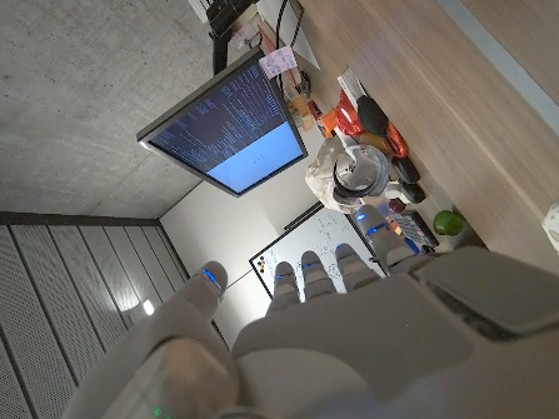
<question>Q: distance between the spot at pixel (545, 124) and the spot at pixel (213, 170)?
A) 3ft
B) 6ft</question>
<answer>A)</answer>
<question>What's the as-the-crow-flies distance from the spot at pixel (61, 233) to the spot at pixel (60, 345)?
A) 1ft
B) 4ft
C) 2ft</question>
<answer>C)</answer>
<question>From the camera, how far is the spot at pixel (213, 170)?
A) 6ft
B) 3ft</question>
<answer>B)</answer>
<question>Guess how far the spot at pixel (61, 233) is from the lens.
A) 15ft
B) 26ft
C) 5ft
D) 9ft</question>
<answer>C)</answer>
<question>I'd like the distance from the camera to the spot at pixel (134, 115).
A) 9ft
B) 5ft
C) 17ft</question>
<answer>B)</answer>
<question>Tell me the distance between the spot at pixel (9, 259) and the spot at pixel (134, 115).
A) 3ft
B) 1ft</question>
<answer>A)</answer>
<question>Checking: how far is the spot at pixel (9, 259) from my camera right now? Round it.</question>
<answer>4ft</answer>
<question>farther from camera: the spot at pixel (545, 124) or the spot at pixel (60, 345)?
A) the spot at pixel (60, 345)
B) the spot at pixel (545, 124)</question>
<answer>A)</answer>
